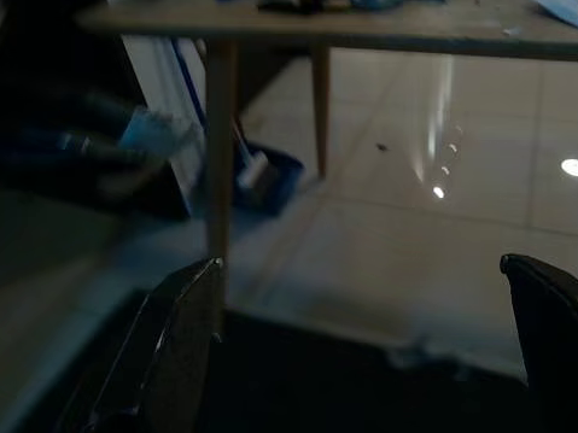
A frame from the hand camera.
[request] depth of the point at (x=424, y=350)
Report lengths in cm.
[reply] 101.1
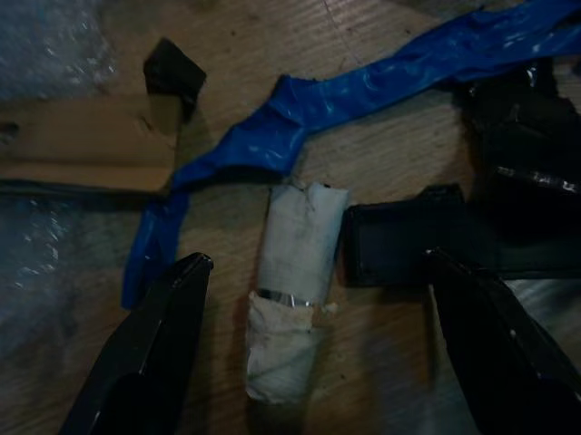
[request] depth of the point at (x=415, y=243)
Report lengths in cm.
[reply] 11.3
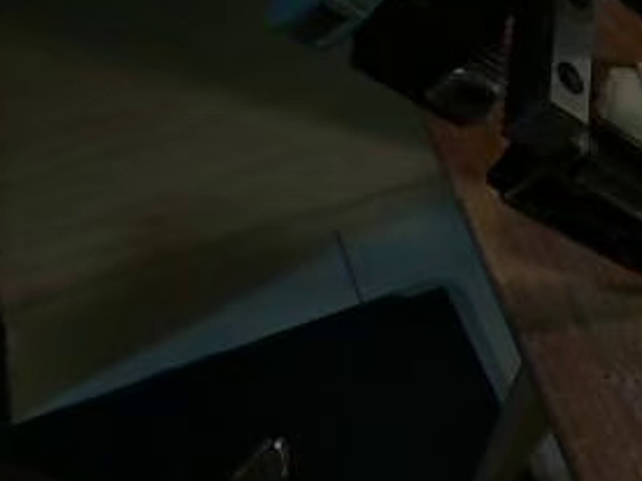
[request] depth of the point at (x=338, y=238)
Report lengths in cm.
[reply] 115.4
